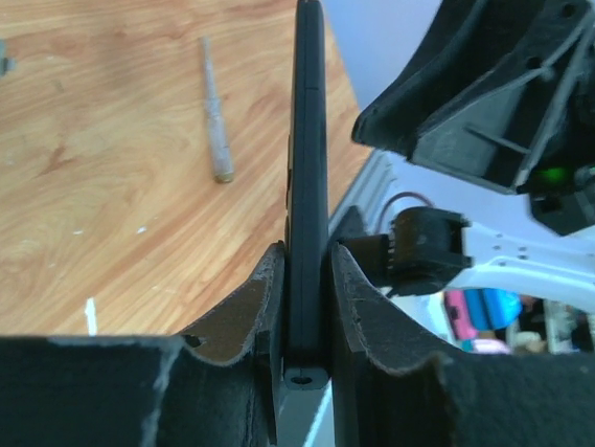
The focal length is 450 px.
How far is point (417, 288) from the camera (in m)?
0.48
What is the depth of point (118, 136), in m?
0.30
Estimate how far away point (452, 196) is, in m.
0.80
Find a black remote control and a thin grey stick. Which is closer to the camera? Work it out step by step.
Black remote control: pixel (306, 146), depth ~ 14.7 cm
Thin grey stick: pixel (215, 113), depth ~ 39.4 cm
Comparison: 14.7 < 39.4
Answer: black remote control
